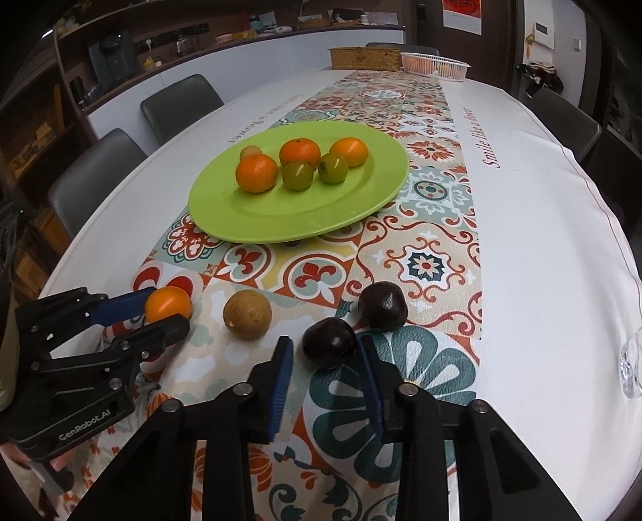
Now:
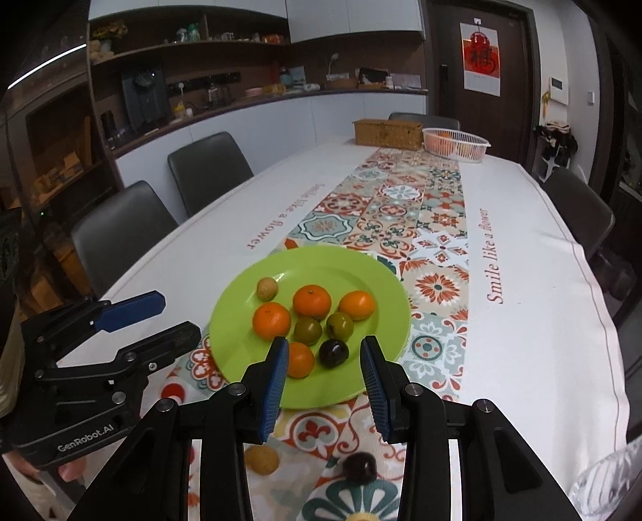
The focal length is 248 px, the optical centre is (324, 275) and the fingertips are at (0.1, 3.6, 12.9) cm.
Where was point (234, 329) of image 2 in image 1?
[215, 194]
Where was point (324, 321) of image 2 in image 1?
[315, 169]
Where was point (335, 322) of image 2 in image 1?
[326, 160]
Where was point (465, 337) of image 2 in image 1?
[469, 185]
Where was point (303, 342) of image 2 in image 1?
[293, 186]
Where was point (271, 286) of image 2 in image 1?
[255, 151]
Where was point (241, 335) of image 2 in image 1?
[223, 197]
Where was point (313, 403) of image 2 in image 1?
[310, 234]
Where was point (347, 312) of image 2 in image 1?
[339, 153]
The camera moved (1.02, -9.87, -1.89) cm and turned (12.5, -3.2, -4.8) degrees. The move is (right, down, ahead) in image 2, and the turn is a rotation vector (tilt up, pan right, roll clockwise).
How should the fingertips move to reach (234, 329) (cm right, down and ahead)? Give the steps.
Match in image 1: (215, 194)
Lens distortion: too large to triangulate
Depth by eye ~ 25.8 cm
Right of the camera ~ -10.1 cm
Down from the camera ~ 6.0 cm
From the fingertips = (right, down, depth) - fingertips = (-10.1, 6.0, 25.8) - (0.1, 3.6, 12.9) = (-10.2, 2.4, 12.9) cm
Between the fingers? no
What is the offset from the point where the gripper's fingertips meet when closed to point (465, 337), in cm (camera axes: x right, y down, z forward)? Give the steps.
Match in image 1: (469, 185)
Lens distortion: too large to triangulate
Depth by eye ~ 23.2 cm
Right of the camera ~ 15.3 cm
Down from the camera ~ 6.7 cm
From the fingertips = (right, down, depth) - fingertips = (15.3, 6.7, 23.2) - (0.1, 3.6, 12.9) = (15.2, 3.1, 10.3) cm
Between the fingers? no
